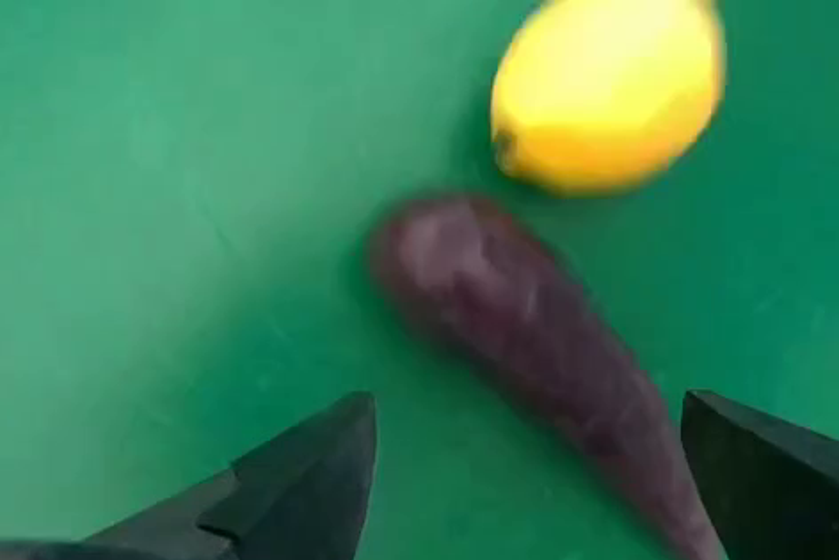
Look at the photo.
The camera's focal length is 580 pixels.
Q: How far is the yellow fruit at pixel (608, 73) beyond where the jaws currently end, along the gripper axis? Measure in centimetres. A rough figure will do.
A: 6 centimetres
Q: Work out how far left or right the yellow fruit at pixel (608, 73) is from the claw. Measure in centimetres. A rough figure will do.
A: right 2 centimetres
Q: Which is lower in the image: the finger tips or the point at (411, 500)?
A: the point at (411, 500)
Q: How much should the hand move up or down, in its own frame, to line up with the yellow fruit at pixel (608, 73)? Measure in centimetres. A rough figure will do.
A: up 7 centimetres
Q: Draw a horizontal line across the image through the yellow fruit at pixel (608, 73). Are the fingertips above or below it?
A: below
